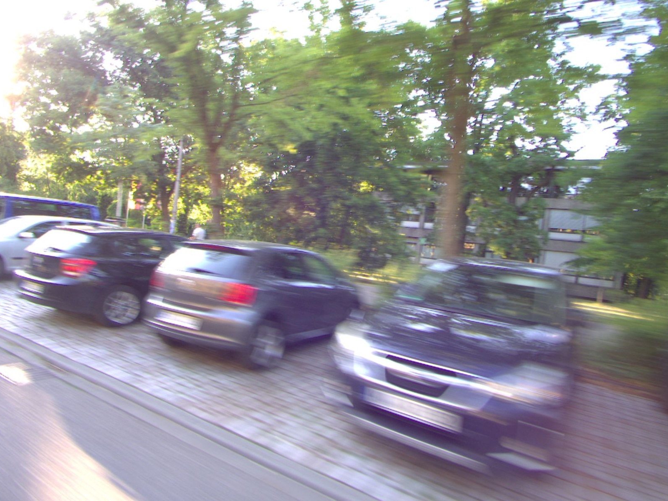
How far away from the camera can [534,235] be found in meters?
27.2

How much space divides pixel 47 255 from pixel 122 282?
1031 millimetres

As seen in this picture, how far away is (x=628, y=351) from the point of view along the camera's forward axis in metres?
6.11

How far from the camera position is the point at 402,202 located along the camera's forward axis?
18823 millimetres

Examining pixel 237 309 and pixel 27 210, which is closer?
pixel 237 309

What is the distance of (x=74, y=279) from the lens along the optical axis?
556cm

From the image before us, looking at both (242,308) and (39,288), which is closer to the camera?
(242,308)

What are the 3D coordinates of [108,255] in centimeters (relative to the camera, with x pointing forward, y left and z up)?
(597, 325, -6)

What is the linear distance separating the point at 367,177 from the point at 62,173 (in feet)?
77.1

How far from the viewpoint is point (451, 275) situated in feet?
17.1

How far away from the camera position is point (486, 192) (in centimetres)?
2830

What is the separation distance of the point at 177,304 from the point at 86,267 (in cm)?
193

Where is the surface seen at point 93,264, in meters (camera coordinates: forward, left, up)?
(5.82, 3.38, -0.19)

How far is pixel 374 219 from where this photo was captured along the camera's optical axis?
17588 millimetres

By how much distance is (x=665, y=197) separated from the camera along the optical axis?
22675 millimetres

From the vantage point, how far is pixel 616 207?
45.0 ft

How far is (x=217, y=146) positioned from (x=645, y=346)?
10.2 metres

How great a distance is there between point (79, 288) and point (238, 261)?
2.58 meters

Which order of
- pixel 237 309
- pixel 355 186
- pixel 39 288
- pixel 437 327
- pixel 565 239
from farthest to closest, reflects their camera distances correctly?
1. pixel 565 239
2. pixel 355 186
3. pixel 39 288
4. pixel 237 309
5. pixel 437 327

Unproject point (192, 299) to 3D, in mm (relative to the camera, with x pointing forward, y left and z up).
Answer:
(4640, 1596, -529)

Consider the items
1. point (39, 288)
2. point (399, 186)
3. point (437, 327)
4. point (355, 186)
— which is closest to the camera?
point (437, 327)

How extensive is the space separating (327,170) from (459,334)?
14329mm

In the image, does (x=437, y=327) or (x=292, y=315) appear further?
(x=292, y=315)
